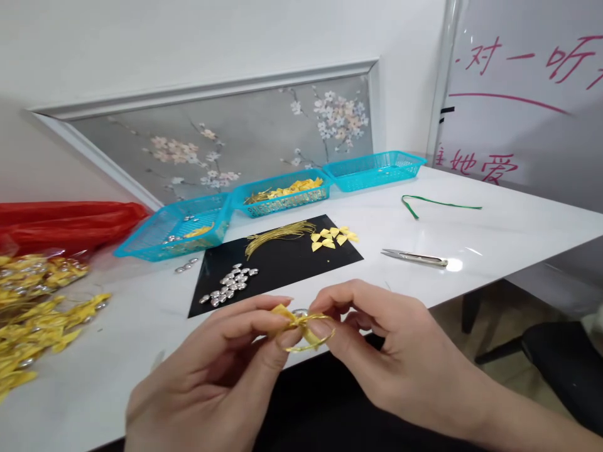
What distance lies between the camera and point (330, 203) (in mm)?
555

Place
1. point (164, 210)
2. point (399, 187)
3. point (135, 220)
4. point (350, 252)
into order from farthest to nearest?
point (164, 210) → point (135, 220) → point (399, 187) → point (350, 252)

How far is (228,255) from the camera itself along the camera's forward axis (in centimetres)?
45.0

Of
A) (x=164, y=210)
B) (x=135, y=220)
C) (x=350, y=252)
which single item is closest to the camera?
(x=350, y=252)

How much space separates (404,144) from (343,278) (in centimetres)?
70.3

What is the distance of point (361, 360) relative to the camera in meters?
0.109

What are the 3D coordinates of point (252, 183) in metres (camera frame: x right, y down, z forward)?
(-0.150, -0.181, 0.674)

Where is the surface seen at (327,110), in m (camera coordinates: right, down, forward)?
(0.077, -0.439, 0.569)

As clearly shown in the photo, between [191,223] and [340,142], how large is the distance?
56.2 centimetres

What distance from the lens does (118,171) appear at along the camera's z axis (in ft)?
1.938

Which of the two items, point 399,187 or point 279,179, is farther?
point 279,179

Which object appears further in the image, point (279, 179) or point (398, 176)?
point (279, 179)

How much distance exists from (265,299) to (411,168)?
23.67 inches

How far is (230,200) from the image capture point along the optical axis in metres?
0.574

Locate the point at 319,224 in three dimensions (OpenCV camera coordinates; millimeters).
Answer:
(43, -6, 457)

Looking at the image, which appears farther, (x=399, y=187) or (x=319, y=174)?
(x=319, y=174)

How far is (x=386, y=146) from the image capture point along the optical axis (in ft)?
2.211

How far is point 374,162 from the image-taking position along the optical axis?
0.673 metres

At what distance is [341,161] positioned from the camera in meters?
0.666

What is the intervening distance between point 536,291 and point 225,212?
0.995m

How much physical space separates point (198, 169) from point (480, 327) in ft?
4.083

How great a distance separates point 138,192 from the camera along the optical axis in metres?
0.632

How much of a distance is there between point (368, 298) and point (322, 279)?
0.685 feet
